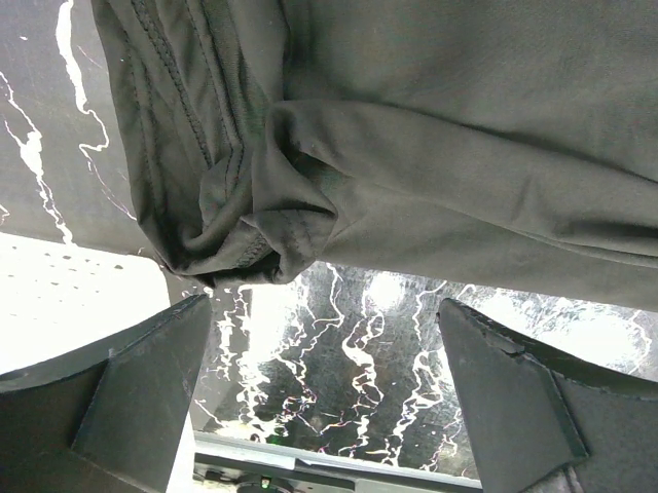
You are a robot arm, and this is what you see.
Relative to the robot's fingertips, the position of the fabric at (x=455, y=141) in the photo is higher.
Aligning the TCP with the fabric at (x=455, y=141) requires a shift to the right.
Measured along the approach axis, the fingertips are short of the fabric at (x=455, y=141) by 0.07 m.
